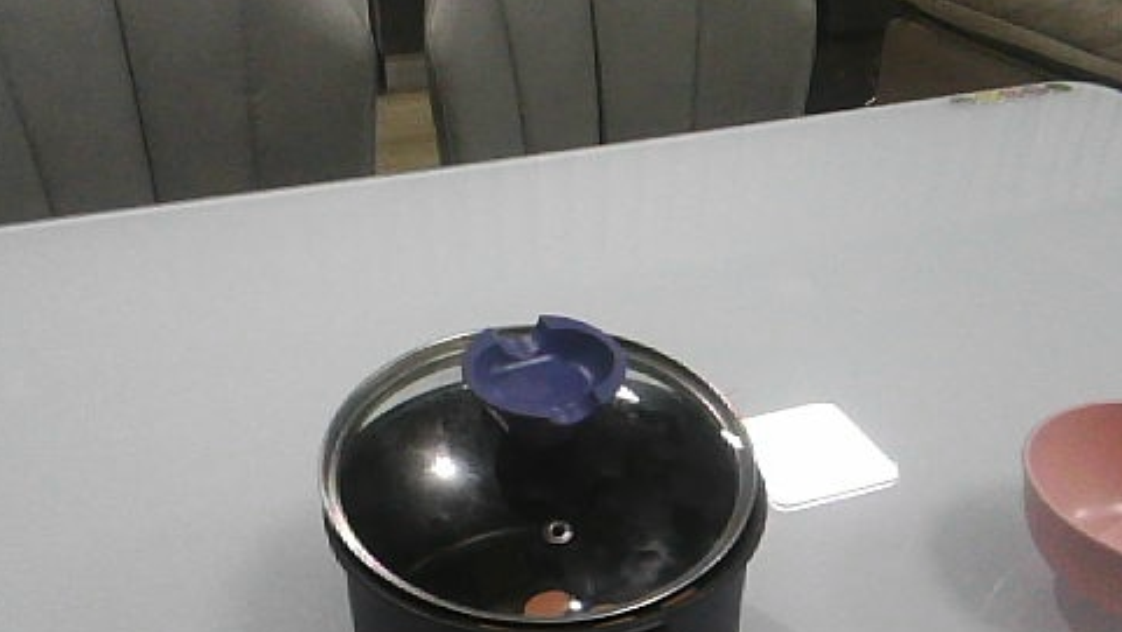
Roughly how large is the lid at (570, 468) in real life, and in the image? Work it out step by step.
Physical size ≈ 16.9 cm
Opposite edges: (327, 519), (745, 432)
Apparent size = sqrt((745 - 327)^2 + (519 - 432)^2) = 427 px
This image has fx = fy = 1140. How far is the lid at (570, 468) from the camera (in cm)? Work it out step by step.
Distance = focal length * physical size / apparent size = 1140 * 16.9 / 427 = 45.1 cm
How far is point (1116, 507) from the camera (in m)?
0.541
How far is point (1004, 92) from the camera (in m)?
1.100
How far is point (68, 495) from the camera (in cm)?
58.0
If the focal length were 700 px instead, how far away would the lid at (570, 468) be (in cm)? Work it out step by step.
Distance = focal length * physical size / apparent size = 700 * 16.9 / 427 = 27.7 cm
